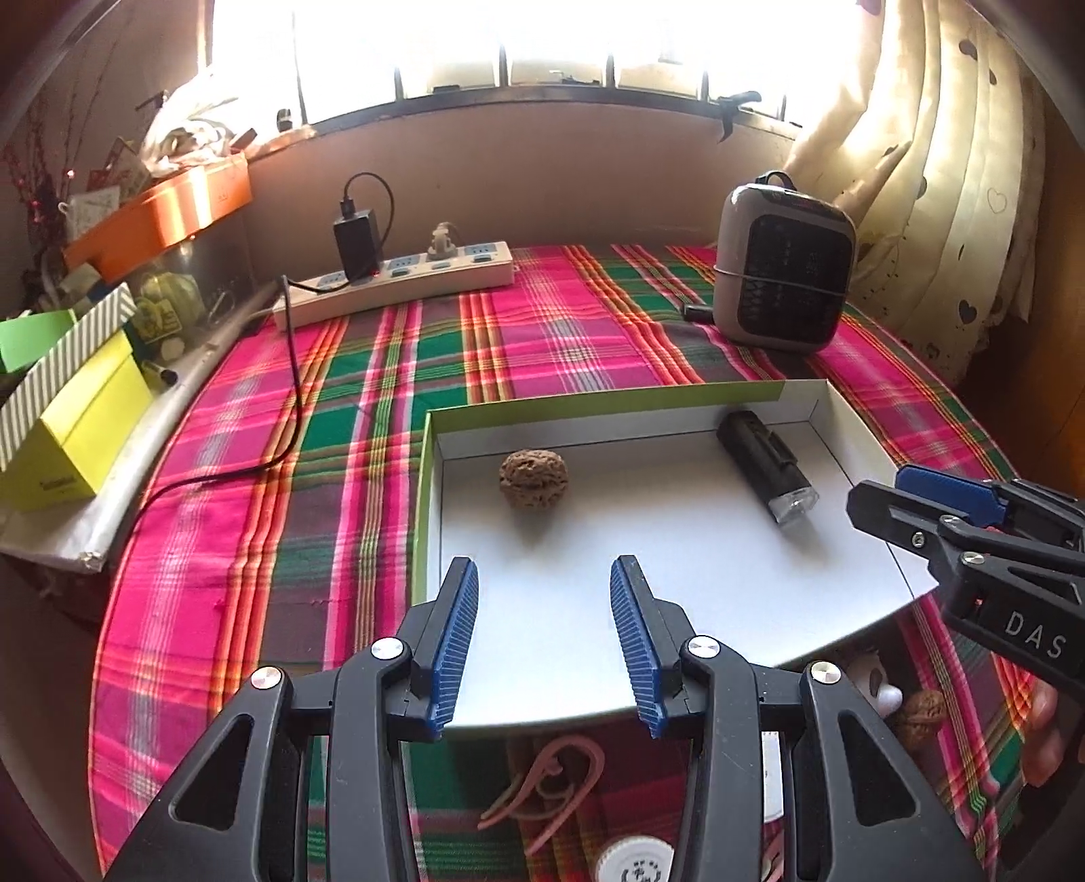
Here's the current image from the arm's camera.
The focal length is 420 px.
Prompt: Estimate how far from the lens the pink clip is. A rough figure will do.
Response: Maybe 4 inches.

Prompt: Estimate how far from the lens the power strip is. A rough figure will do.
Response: Maybe 14 inches.

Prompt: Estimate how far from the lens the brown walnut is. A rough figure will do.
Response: Maybe 7 inches.

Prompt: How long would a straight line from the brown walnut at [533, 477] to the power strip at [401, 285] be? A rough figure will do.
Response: Just about 11 inches.

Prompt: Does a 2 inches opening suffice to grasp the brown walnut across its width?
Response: yes

